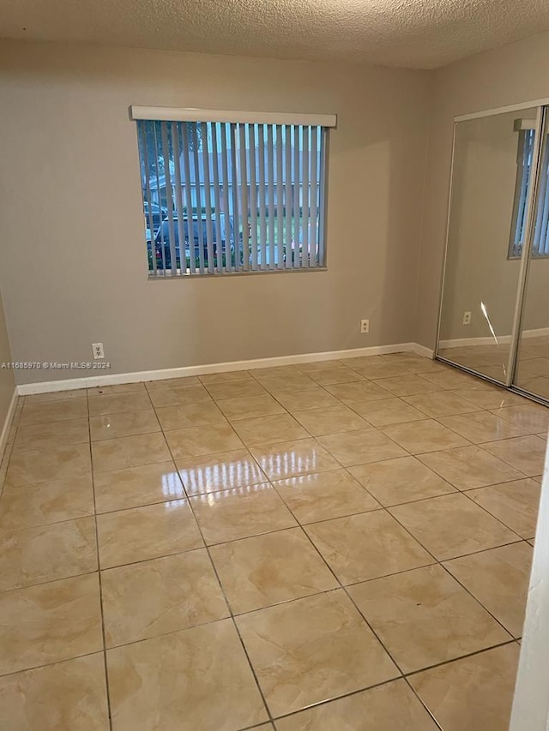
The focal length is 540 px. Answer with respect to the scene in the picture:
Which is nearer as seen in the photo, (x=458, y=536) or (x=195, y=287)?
(x=458, y=536)

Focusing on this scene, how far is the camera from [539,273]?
11.9 feet

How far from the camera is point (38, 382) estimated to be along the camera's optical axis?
12.7 feet

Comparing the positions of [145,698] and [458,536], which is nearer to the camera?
[145,698]

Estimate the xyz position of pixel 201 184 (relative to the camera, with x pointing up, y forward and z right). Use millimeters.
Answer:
(1295, 3893, -525)

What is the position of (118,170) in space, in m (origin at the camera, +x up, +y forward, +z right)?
(1.33, 3.69, -1.06)

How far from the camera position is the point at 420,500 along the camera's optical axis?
2.47 metres

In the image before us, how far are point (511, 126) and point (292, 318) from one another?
2.04 m

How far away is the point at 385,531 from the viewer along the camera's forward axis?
224cm

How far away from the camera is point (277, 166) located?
4055 mm

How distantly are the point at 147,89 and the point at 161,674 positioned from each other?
3.45 m

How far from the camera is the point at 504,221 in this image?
12.4 ft

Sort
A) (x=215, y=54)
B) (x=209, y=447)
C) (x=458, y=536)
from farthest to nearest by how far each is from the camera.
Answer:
(x=215, y=54), (x=209, y=447), (x=458, y=536)

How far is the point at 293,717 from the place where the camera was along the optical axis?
1.45 meters

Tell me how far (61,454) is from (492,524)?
2203 millimetres

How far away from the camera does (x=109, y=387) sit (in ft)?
13.2

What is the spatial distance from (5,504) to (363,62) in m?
3.77

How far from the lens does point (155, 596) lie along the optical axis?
1.89 m

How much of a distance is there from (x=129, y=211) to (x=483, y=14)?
8.02ft

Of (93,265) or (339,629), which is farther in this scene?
(93,265)

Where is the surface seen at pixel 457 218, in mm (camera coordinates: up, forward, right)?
(1139, 4223, 1422)

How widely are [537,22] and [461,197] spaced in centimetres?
127

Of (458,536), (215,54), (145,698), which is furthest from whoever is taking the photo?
(215,54)
